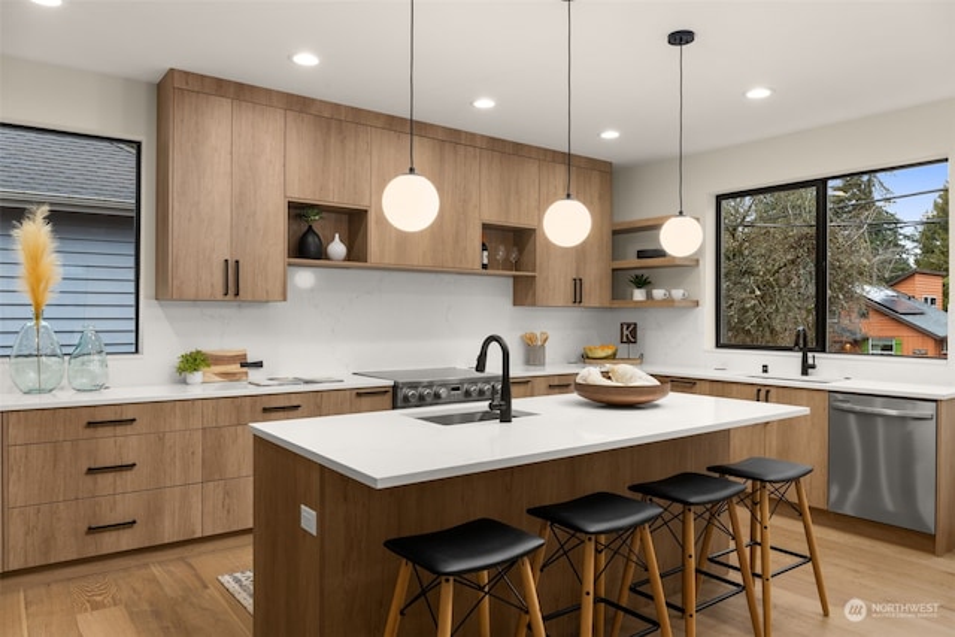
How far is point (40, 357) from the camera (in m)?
3.652
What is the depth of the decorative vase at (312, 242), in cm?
453.5
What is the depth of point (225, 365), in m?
4.305
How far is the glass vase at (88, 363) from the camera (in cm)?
378.3
